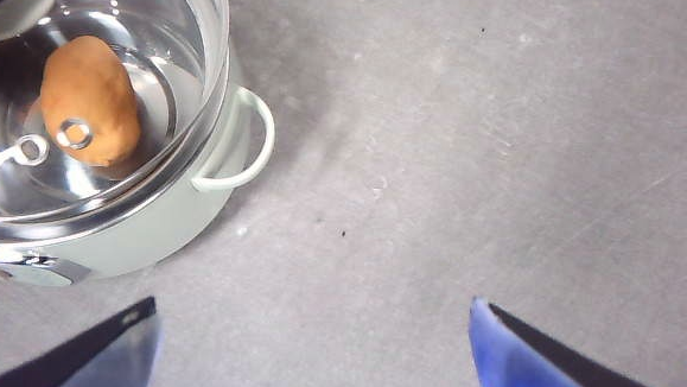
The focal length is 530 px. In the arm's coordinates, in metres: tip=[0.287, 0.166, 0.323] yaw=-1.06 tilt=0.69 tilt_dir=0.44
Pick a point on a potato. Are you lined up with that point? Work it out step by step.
Potato: pixel (89, 101)
Spot straight below the gripper: (287, 357)
Offset right in the picture ≈ -0.140 m
Offset up in the picture ≈ 0.160 m
Picture right, in the arm's axes = (cos(yaw), sin(yaw)) = (cos(-1.06), sin(-1.06)) = (0.489, -0.872)
Picture up, in the arm's axes = (-sin(yaw), cos(yaw)) = (0.872, 0.489)
Move = offset right * picture right + offset up * picture up = -0.140 * (0.489, -0.872) + 0.160 * (0.872, 0.489) = (0.071, 0.200) m
Goal = tip + move = (0.287, 0.166) + (0.071, 0.200) = (0.358, 0.366) m
Distance to move = sqrt(0.071^2 + 0.200^2) = 0.212 m
Lined up (within 0.02 m)? 0.212 >= 0.02, so no
